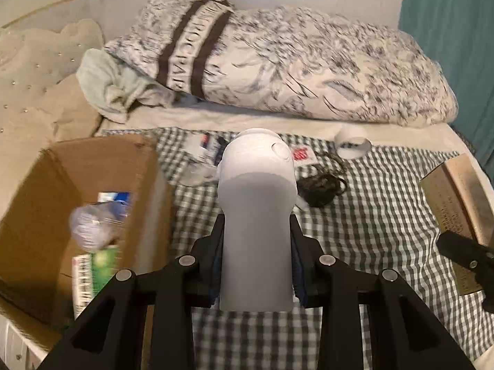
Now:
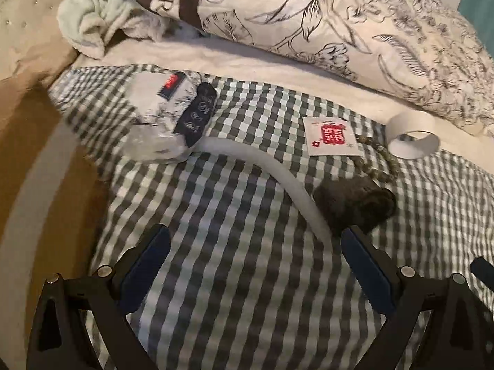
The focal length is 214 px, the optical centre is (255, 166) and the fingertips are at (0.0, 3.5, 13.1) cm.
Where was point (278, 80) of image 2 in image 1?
[261, 127]
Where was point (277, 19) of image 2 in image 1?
[255, 89]
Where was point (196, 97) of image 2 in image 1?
[220, 146]
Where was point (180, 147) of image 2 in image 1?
[218, 173]
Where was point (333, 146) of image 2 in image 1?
[301, 161]
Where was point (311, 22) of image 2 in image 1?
[276, 87]
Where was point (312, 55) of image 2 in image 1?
[280, 107]
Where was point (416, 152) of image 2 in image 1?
[360, 152]
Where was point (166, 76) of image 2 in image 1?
[200, 135]
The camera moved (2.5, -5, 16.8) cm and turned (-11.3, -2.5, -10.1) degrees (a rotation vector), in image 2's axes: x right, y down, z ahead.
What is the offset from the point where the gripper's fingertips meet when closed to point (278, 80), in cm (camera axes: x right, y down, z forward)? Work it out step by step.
In image 1: (261, 127)
Lens distortion: small
With the camera's turn undone = (261, 127) rotated by (11.3, 2.5, 10.1) degrees = (282, 84)
Disparity in x = 282 - 278 = 4 px, too small to triangulate
Depth by eye: about 31.7 cm
Right of the camera: about 3.5 cm
Down from the camera: about -13.6 cm
Offset = (right, down, depth) - fingertips = (3.5, -13.6, 31.7) - (0.0, 3.5, 13.1) = (3.5, -17.1, 18.6) cm
Is that point where the fingertips would close? no
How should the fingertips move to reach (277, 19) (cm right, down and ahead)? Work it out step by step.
In image 1: (255, 89)
Lens distortion: too large to triangulate
Depth by eye: about 24.2 cm
Right of the camera: about 2.9 cm
Down from the camera: about -20.2 cm
Offset = (right, down, depth) - fingertips = (2.9, -20.2, 24.2) - (0.0, 3.5, 13.1) = (2.9, -23.7, 11.1) cm
Is that point where the fingertips would close? no
